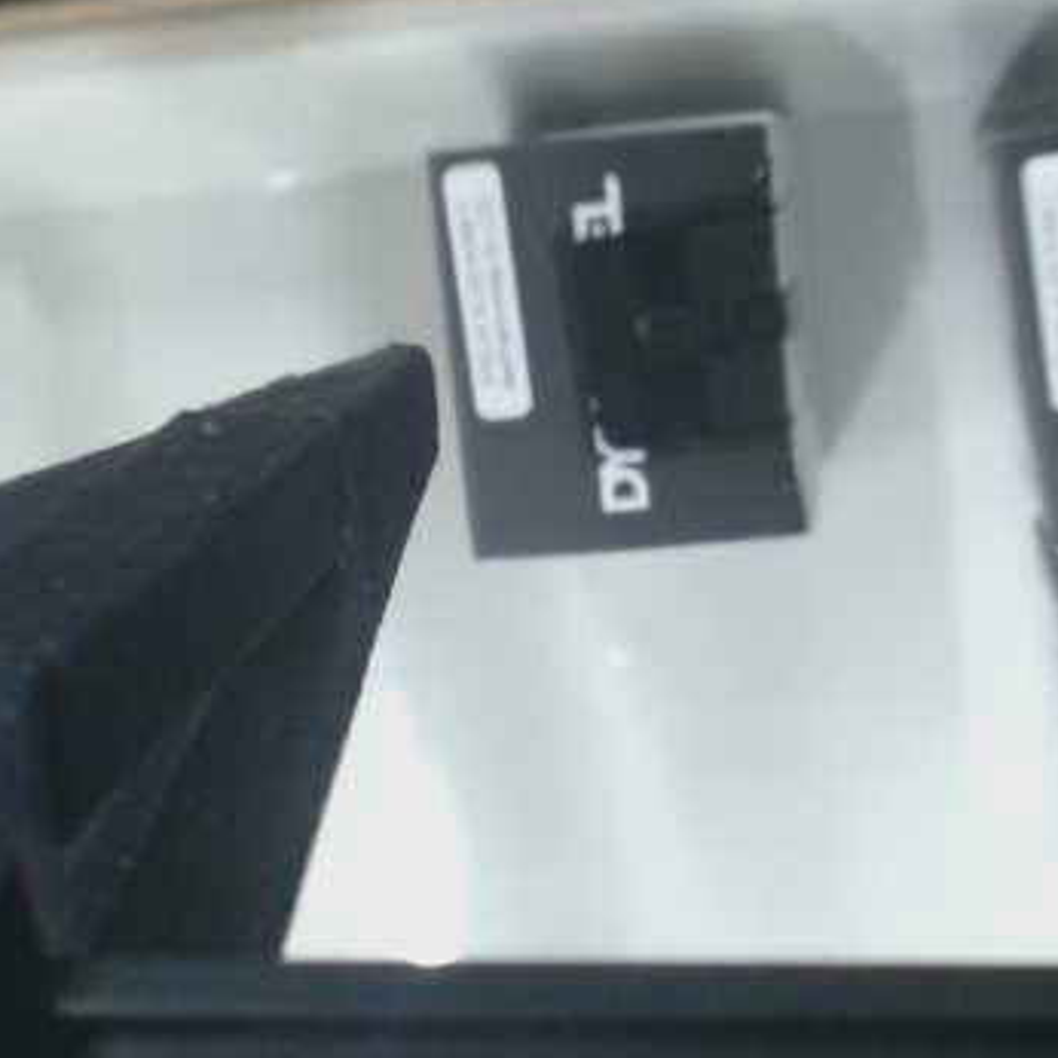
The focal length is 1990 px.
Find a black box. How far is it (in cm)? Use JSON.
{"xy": [616, 279], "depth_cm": 26.7}
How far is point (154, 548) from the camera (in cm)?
10.3
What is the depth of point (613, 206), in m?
0.266
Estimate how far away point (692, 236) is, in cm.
26.6
